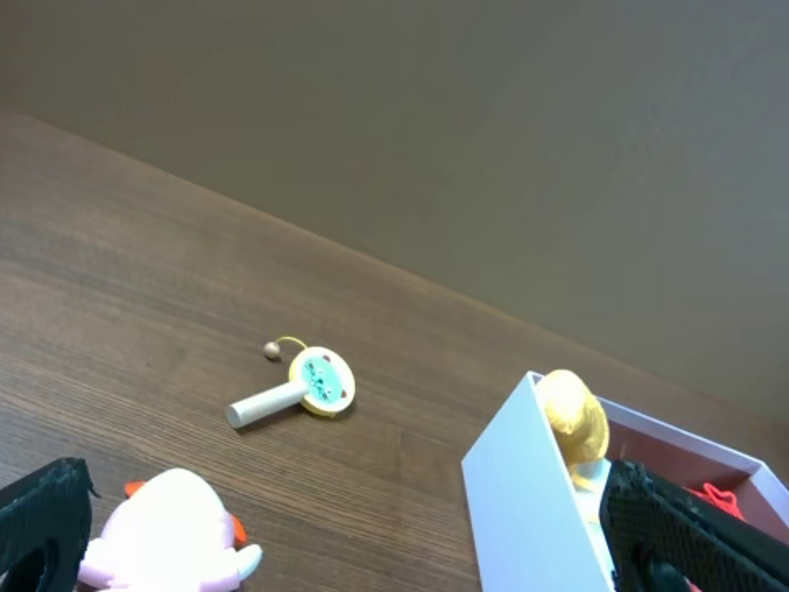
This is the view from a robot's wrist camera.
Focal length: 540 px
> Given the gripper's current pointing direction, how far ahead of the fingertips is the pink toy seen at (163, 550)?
0.071 metres
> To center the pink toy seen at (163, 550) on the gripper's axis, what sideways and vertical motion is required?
left 0.072 metres, then down 0.107 metres
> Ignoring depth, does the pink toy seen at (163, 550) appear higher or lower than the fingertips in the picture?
lower
